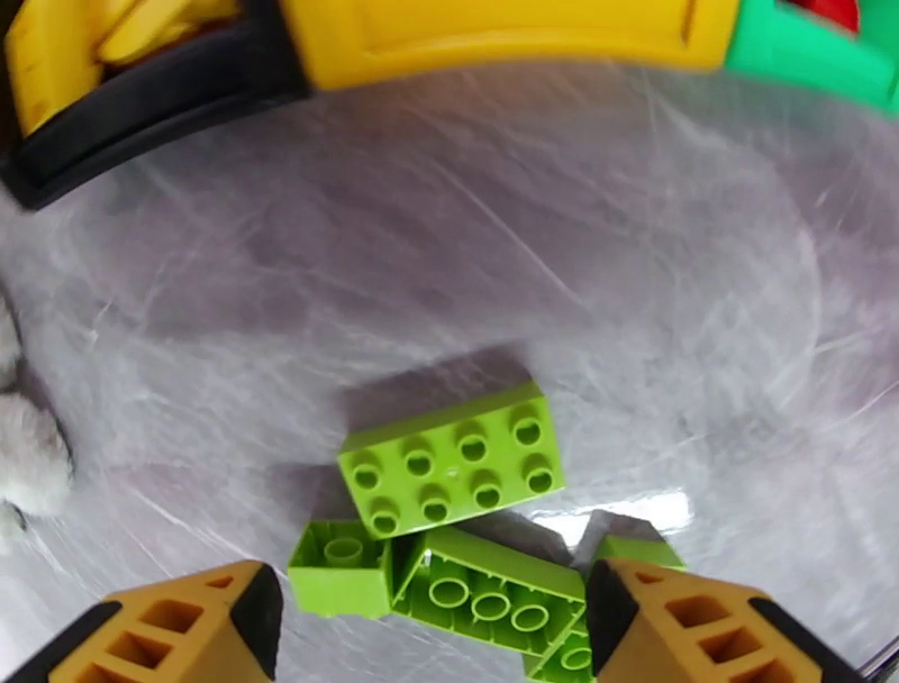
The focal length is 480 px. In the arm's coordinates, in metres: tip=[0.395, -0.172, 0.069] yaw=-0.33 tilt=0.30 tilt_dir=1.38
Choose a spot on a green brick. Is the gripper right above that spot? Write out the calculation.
Green brick: pixel (342, 570)
Where the gripper would land: (449, 487)
Error right in the picture ≈ -0.032 m
Error up in the picture ≈ -0.025 m
Picture right, in the arm's axes = (cos(yaw), sin(yaw)) = (cos(-0.33), sin(-0.33)) = (0.946, -0.324)
Picture up, in the arm's axes = (-sin(yaw), cos(yaw)) = (0.324, 0.946)
Move = error right * picture right + error up * picture up = -0.032 * (0.946, -0.324) + (-0.025) * (0.324, 0.946) = (-0.038, -0.013) m
Target = tip + move = (0.395, -0.172) + (-0.038, -0.013) = (0.357, -0.185) m
Distance to move = sqrt((-0.038)^2 + (-0.013)^2) = 0.040 m
Lined up (within 0.02 m)? 0.040 >= 0.02, so no
